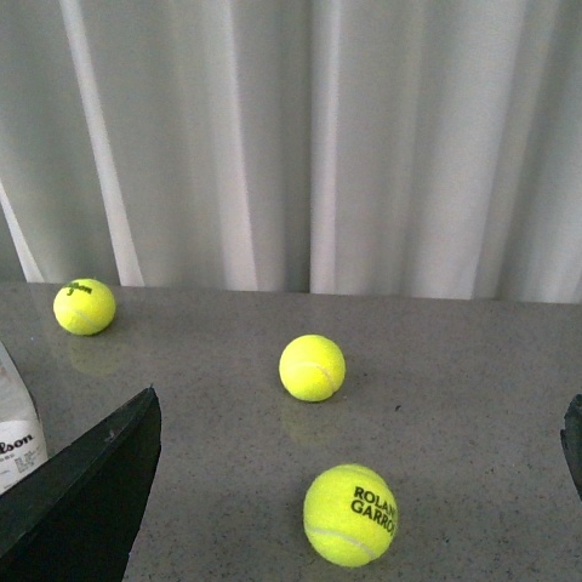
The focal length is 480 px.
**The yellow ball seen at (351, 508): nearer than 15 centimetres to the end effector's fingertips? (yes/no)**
No

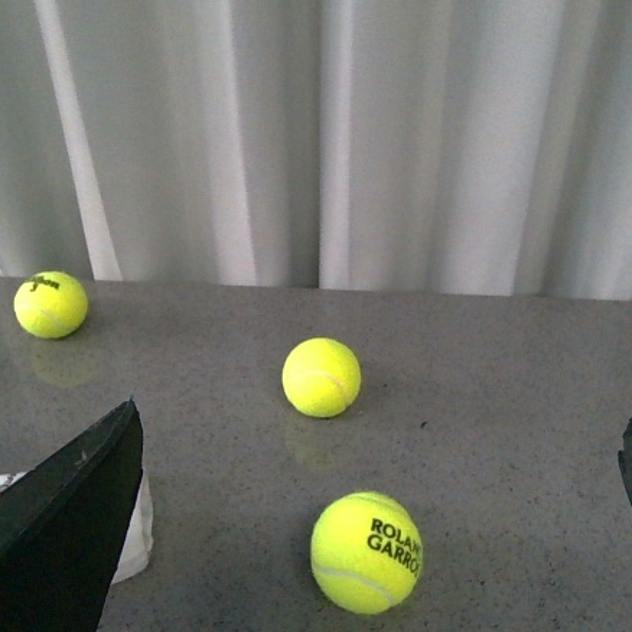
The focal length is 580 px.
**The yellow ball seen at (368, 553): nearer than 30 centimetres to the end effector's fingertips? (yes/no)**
Yes

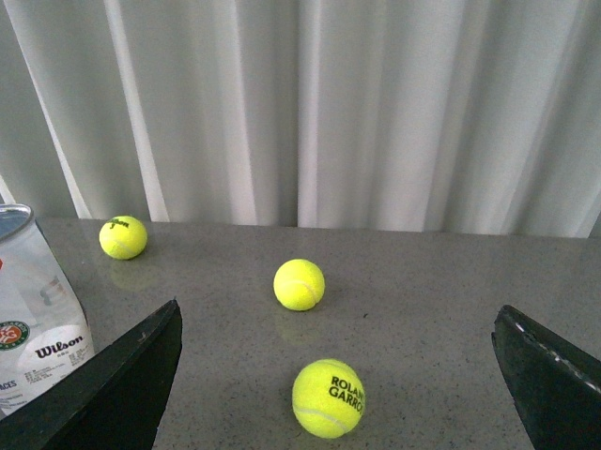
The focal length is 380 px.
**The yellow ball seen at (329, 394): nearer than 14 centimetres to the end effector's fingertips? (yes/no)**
No

